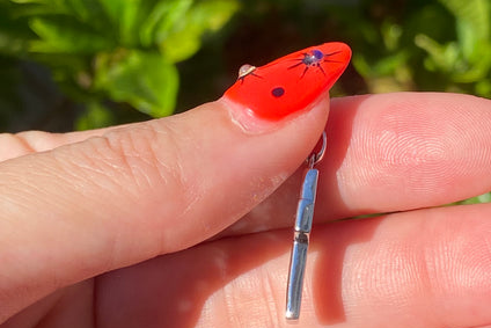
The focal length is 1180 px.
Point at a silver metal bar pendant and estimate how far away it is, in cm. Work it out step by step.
Pixel: (303, 233)
Edges: (290, 319), (324, 133)
Span in pixels = √((324 − 290)² + (319 − 133)²) = 189 px
Real span ≈ 2.5 cm
Distance from the camera = focal length × real span ÷ span in pixels = 1180 × 2.5 ÷ 189 = 15.6 cm
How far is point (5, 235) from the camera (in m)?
0.142
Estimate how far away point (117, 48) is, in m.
0.194
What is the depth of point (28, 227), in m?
0.142
